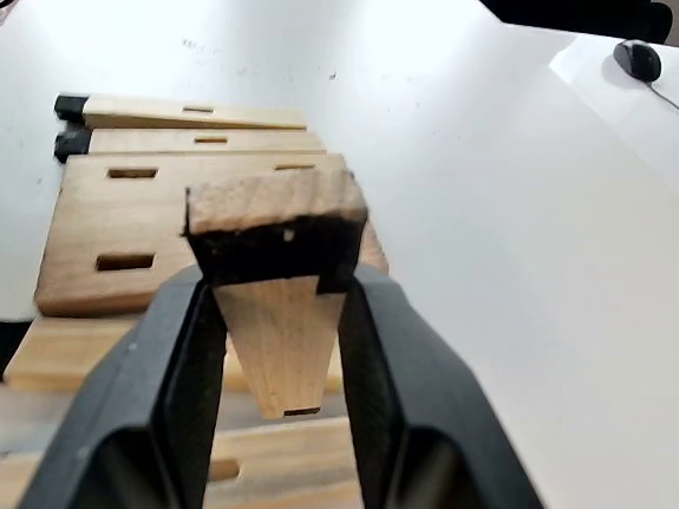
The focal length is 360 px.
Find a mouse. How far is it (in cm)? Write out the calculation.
Position in the image: (635, 57)
Opposite edges: (622, 43), (657, 78)
Size in the image = √((657 - 622)² + (78 - 43)²) = 49 px
Physical size ≈ 8.4 cm
Depth = focal length · physical size / size in the image = 360 · 8.4 / 49 = 61.7 cm
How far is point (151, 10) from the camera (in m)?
0.51
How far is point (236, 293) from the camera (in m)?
0.08
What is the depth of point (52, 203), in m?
0.29
